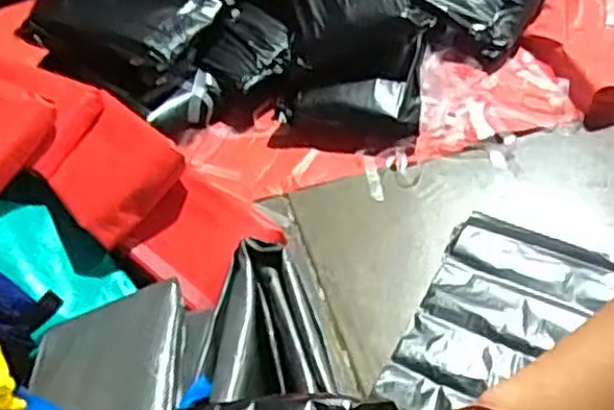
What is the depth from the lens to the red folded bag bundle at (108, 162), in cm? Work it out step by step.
Edge pixels: (151, 126), (79, 225)
True size across the line of sight ≈ 17.9 cm
Apparent size = sqrt((151 - 79)^2 + (225 - 126)^2) = 122 px
Focal length ≈ 750 px
Distance = focal length * true size / apparent size = 750 * 17.9 / 122 = 110.0 cm
